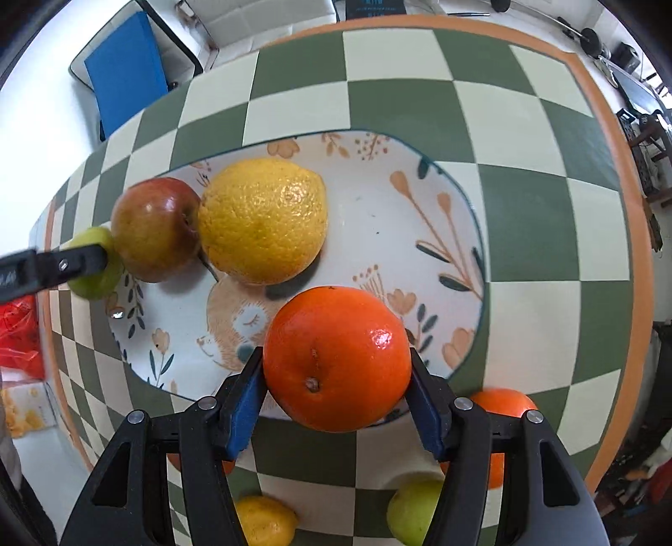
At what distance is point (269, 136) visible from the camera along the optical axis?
159 mm

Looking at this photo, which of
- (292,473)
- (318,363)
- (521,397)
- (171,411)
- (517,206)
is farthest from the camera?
(171,411)

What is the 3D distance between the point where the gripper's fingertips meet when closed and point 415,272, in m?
0.06

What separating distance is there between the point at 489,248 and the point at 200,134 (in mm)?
237

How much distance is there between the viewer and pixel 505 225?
131 millimetres

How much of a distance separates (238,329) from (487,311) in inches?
6.04

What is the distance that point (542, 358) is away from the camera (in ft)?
0.41

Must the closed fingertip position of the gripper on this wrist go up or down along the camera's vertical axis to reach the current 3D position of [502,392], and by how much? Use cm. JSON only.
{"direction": "down", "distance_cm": 2.2}

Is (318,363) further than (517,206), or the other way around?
(517,206)

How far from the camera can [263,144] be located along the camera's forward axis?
0.13 m

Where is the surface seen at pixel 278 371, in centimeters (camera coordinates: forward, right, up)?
(8.6, -2.0, -3.0)

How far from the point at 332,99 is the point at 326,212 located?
107 millimetres

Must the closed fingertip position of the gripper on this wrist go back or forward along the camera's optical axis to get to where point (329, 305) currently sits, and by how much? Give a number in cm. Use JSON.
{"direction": "back", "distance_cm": 4.1}

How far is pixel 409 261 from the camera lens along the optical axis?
0.438 ft

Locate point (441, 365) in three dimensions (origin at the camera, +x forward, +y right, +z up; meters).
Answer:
(0.115, 0.053, -0.039)

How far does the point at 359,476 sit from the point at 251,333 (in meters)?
0.13

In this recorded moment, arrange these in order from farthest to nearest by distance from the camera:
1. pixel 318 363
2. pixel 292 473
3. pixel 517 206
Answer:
1. pixel 292 473
2. pixel 517 206
3. pixel 318 363

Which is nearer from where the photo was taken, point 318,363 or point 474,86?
point 318,363

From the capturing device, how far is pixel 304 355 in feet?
0.27

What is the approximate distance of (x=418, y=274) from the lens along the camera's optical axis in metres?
0.13

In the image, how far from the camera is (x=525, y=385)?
0.13 m

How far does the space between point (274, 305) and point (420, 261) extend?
0.09 meters

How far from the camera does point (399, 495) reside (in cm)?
12.1

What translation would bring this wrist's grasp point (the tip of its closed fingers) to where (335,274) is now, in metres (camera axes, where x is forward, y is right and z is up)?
(0.014, 0.000, 0.043)

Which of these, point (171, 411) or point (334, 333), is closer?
point (334, 333)

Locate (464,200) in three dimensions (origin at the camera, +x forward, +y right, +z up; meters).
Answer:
(0.108, 0.063, 0.041)

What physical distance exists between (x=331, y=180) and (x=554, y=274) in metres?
0.15
